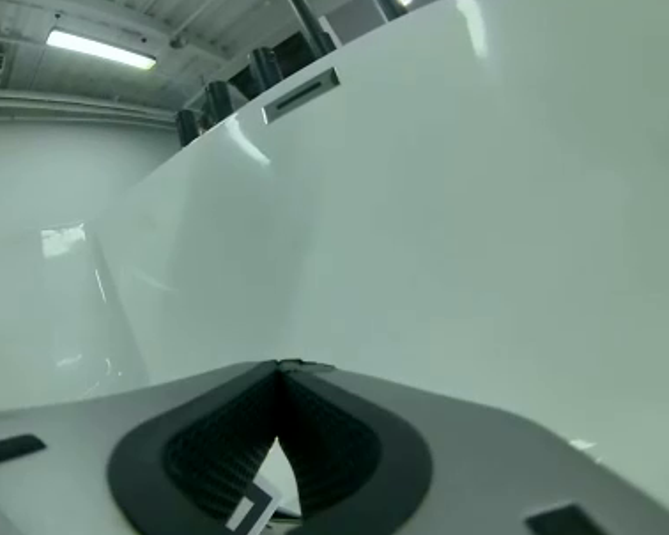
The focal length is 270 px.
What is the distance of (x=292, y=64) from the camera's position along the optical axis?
10.422 feet

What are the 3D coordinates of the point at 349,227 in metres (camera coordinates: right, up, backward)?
(0.018, 0.046, -0.310)

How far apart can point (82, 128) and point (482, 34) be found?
4.225 meters

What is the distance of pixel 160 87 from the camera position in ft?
9.053

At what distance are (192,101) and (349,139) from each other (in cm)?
421.2

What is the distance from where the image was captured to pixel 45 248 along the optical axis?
0.457 m

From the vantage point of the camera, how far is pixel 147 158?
3139mm

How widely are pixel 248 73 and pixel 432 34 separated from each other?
406.4 centimetres

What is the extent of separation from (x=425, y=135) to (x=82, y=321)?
845 millimetres

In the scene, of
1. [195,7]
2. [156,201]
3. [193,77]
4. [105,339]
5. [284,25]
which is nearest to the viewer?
[156,201]

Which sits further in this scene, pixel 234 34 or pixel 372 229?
pixel 234 34

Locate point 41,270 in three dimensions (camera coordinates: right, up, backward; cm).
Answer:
(-75.3, -3.7, -44.4)

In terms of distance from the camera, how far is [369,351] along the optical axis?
0.334 m

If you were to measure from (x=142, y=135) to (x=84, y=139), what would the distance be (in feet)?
3.139

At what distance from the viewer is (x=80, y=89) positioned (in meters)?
1.939

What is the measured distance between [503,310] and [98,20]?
11.409ft

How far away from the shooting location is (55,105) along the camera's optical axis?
160.3 cm

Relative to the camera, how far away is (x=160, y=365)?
524 millimetres

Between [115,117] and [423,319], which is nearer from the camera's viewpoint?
[423,319]

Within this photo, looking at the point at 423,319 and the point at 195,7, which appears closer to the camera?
the point at 423,319

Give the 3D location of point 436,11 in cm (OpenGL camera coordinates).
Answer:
(13.0, 27.2, -21.7)

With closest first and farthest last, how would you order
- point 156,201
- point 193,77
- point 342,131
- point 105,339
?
1. point 342,131
2. point 156,201
3. point 105,339
4. point 193,77

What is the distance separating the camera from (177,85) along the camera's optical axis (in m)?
2.912
